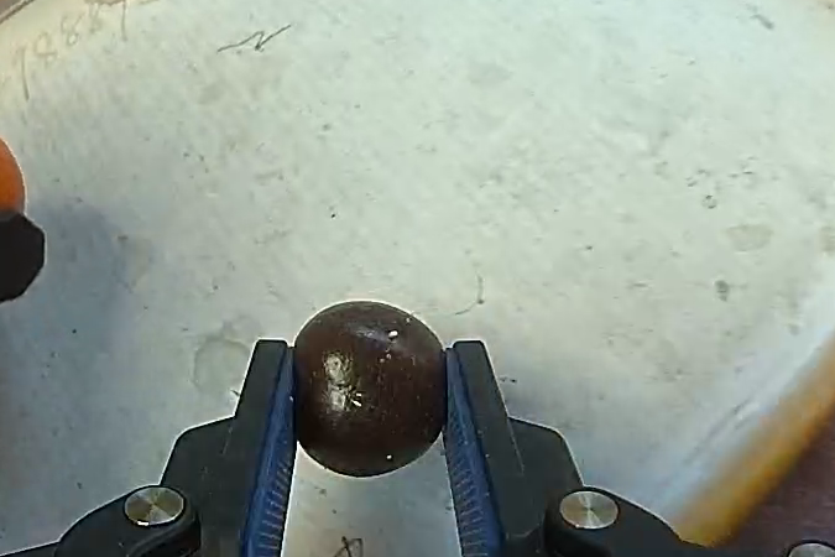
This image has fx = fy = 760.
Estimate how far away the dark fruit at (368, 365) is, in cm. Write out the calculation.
Real span ≈ 2.7 cm
Endpoints: (367, 300), (372, 474)
Span in pixels = √((372 - 367)² + (474 - 300)²) = 174 px
Depth = focal length × real span / span in pixels = 760 × 2.7 / 174 = 11.8 cm
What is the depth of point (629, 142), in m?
0.168
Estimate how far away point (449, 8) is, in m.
0.197
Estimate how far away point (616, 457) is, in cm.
13.3
